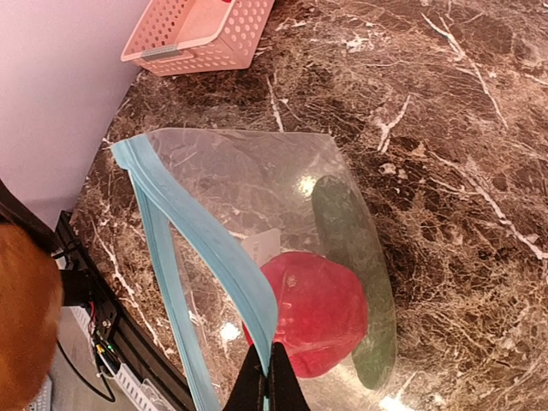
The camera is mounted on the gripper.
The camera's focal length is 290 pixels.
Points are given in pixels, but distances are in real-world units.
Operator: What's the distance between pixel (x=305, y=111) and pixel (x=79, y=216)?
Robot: Around 18.5 inches, point to point.
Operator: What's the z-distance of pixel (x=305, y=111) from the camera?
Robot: 12.3 inches, roughly.
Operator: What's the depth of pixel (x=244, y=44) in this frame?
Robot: Close to 13.1 inches.
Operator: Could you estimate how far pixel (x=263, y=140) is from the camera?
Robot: Its depth is about 12.6 inches.
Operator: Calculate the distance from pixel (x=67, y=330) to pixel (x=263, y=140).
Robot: I get 21.3 inches.
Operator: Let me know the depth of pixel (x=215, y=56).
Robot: 13.3 inches.
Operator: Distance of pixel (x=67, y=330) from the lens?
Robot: Its depth is about 18.4 inches.
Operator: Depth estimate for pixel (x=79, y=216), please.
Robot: 19.6 inches.
